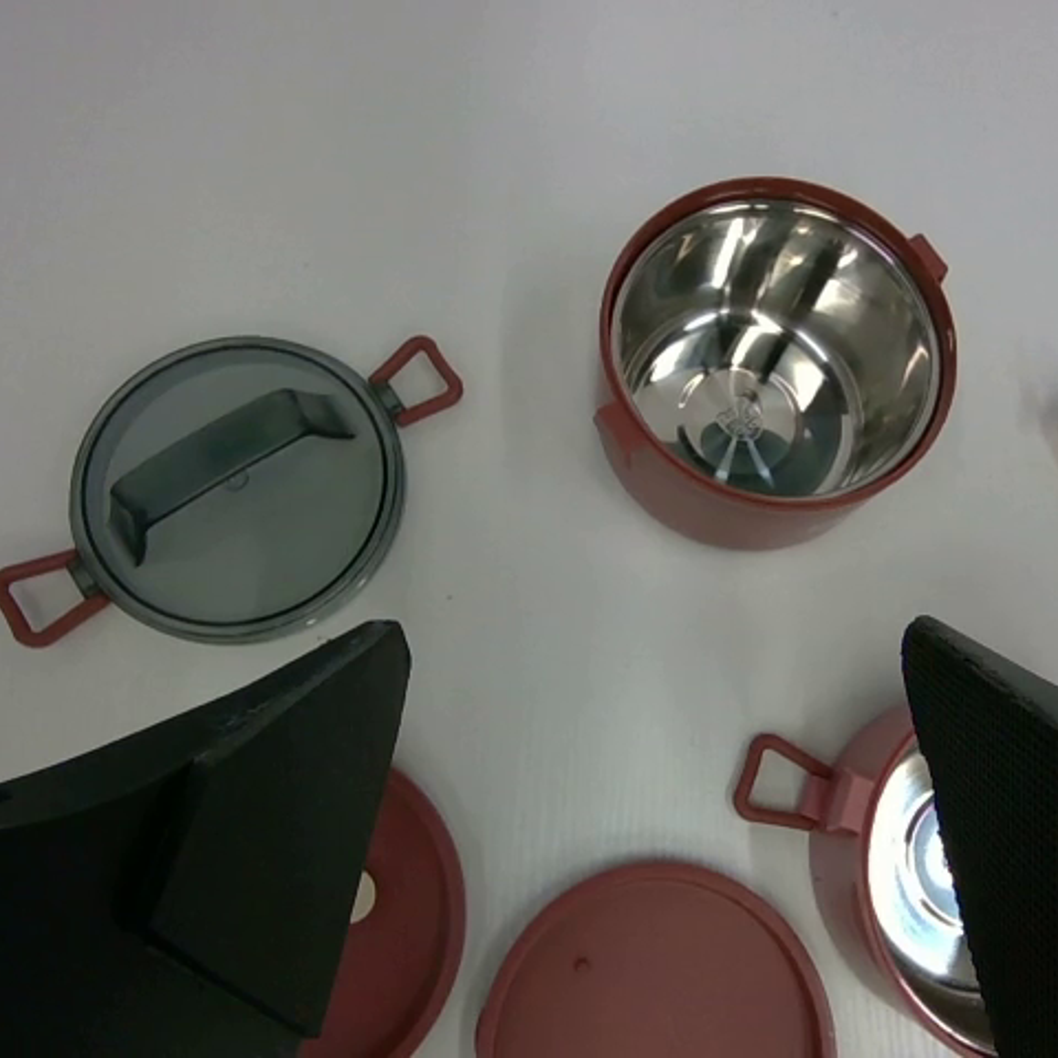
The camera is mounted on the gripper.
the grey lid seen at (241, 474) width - 14.3cm.
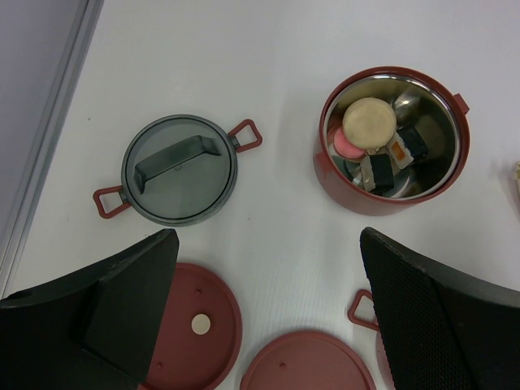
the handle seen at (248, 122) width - 3.5cm.
